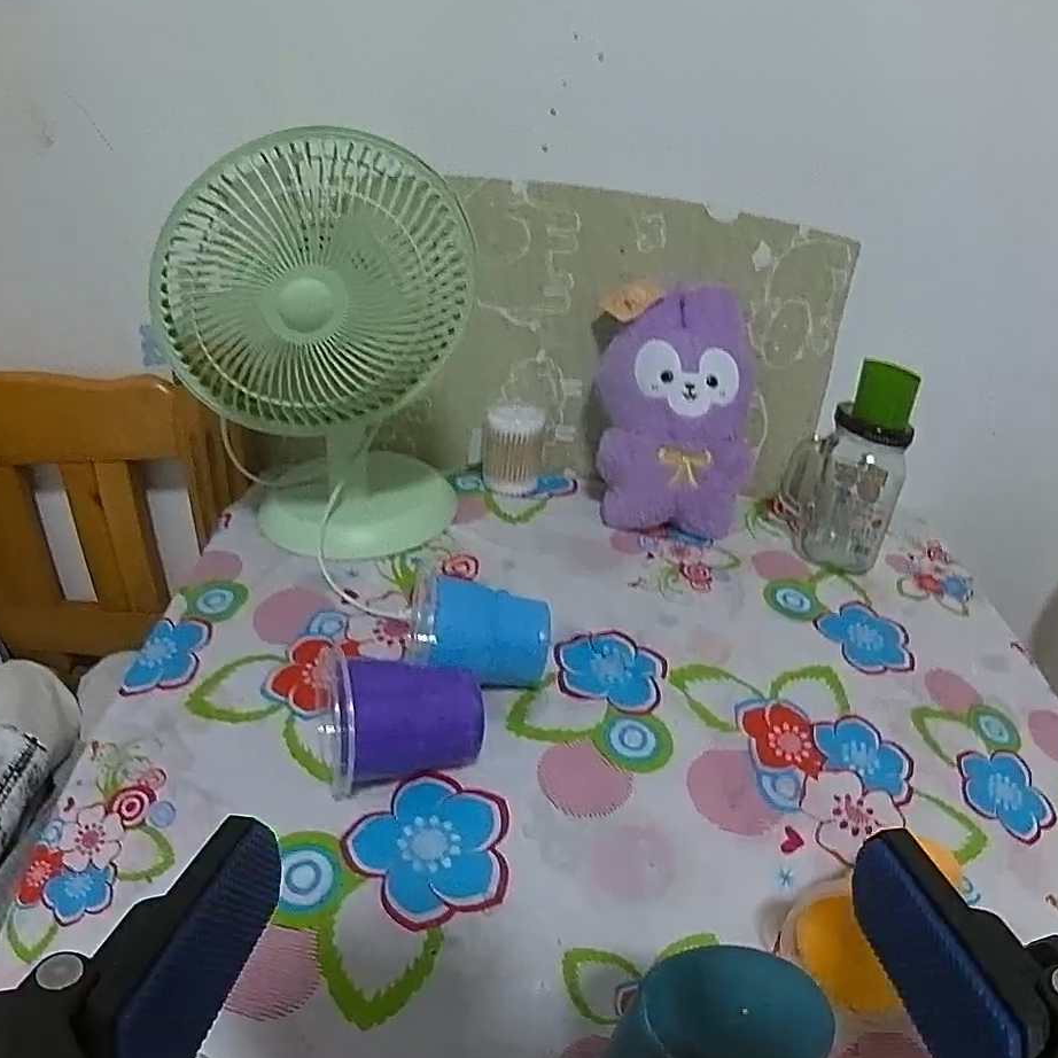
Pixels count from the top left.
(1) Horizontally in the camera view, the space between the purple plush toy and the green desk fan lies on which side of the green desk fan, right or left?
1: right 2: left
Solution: 1
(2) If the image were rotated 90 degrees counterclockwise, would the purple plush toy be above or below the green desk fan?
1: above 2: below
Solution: 1
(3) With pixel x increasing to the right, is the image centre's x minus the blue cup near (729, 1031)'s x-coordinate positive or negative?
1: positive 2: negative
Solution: 2
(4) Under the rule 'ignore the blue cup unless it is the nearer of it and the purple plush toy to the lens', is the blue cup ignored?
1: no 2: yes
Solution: 1
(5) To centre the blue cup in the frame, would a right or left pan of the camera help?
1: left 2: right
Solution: 2
